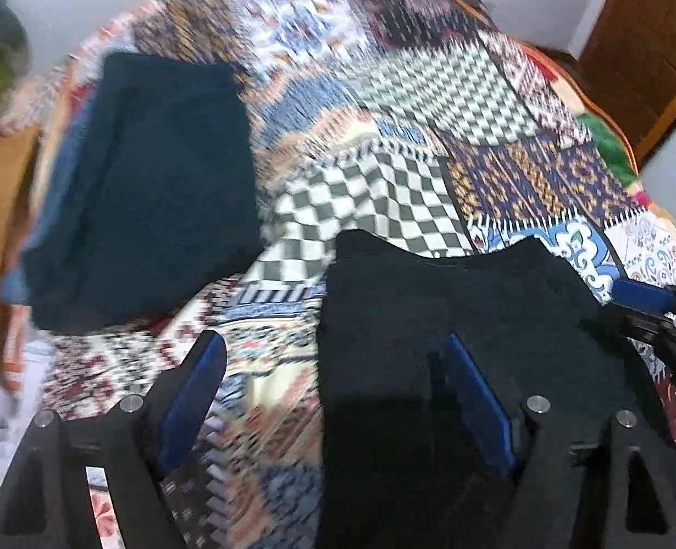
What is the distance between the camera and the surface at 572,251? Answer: 28 cm.
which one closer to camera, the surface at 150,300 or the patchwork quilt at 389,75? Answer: The surface at 150,300.
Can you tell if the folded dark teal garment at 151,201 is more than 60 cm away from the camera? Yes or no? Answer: No.
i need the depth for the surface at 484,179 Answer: 31 cm.
